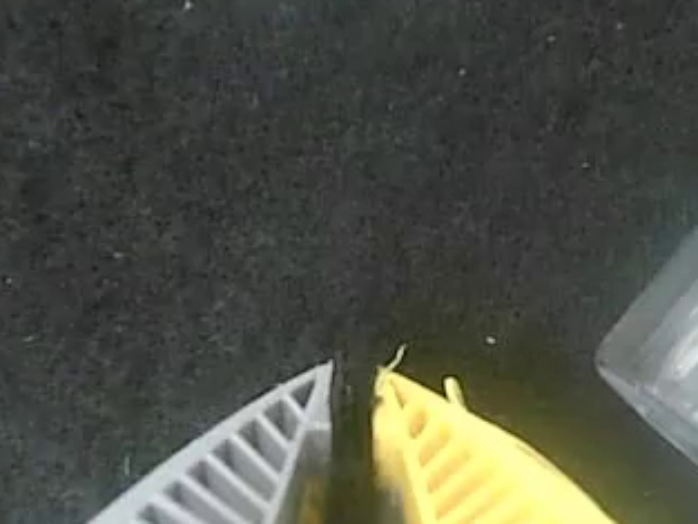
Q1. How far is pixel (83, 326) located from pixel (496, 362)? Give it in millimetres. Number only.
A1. 56

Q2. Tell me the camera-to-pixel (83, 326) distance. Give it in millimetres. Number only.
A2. 141

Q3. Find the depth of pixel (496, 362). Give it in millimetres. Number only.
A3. 134

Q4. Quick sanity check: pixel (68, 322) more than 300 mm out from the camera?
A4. No.

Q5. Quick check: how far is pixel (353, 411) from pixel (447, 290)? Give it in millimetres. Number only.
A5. 20

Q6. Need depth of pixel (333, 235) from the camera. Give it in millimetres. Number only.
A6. 138

